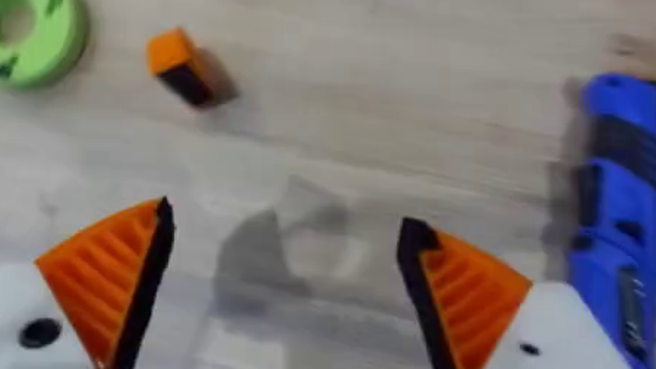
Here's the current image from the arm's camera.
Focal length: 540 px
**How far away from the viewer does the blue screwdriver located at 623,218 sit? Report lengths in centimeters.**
around 30.8 centimeters

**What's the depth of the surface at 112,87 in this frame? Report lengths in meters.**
around 0.348 meters

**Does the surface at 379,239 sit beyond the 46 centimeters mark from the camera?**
no

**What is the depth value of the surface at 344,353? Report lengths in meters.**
around 0.337 meters

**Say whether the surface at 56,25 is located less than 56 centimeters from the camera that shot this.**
yes

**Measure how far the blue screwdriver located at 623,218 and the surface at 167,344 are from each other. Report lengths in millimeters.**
around 278 millimeters

